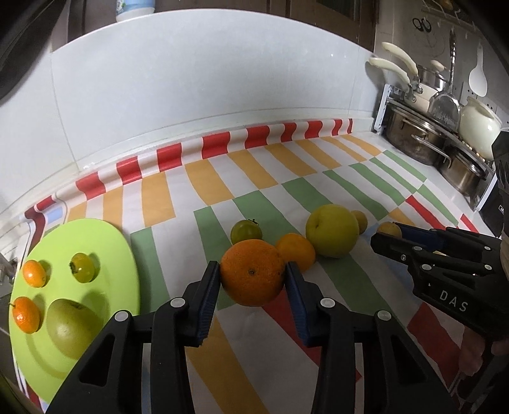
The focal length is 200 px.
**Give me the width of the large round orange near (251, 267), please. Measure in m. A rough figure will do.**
about 0.04 m

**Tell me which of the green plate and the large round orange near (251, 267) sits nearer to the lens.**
the large round orange

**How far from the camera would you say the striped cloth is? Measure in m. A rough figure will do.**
about 0.21 m

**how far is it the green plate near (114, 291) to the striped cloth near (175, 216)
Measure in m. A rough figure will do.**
about 0.11 m

